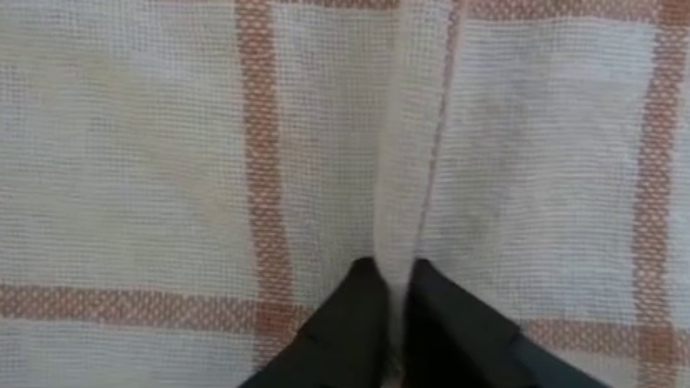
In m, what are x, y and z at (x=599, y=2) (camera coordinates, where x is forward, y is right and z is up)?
(0.101, 0.047, 0.035)

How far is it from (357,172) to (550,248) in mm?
40

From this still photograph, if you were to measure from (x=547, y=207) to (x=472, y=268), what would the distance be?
0.061ft

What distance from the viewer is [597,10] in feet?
0.331

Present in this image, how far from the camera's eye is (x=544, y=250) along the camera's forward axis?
106 millimetres

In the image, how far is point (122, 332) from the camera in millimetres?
103

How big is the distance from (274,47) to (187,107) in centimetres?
1.9

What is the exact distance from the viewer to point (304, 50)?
100 mm

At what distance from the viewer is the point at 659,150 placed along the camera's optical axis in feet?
0.346

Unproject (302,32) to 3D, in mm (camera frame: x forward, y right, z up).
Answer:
(99, -8, 30)

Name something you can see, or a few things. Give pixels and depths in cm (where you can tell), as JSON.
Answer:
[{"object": "cloth", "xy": [395, 277]}, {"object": "towel", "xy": [402, 225], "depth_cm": 10.4}]

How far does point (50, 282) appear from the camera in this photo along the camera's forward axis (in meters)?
0.102

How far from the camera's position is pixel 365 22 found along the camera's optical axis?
0.327 ft

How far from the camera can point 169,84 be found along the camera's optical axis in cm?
9.8

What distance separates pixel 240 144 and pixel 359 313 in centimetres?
4.1

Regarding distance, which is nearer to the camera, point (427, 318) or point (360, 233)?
point (427, 318)
